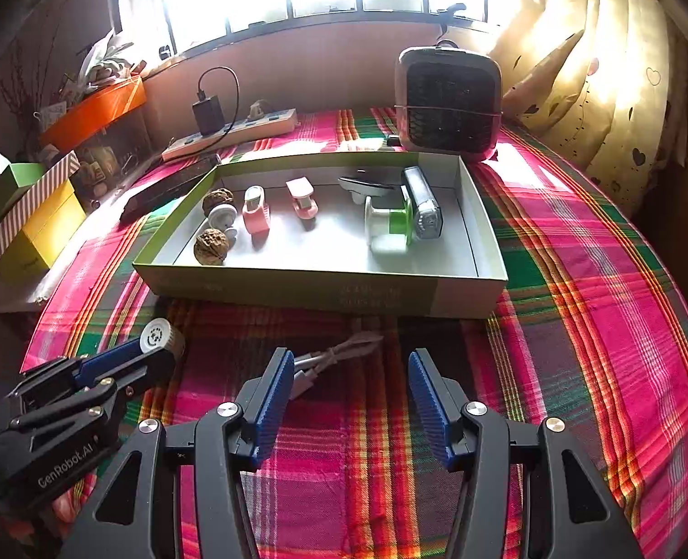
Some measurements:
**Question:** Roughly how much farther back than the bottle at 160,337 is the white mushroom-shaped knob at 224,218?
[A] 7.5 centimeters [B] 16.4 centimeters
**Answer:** A

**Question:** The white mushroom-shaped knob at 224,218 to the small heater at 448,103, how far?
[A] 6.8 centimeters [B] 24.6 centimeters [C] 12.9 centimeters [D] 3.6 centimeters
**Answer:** B

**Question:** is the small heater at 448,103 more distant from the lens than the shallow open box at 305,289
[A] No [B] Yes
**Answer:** B

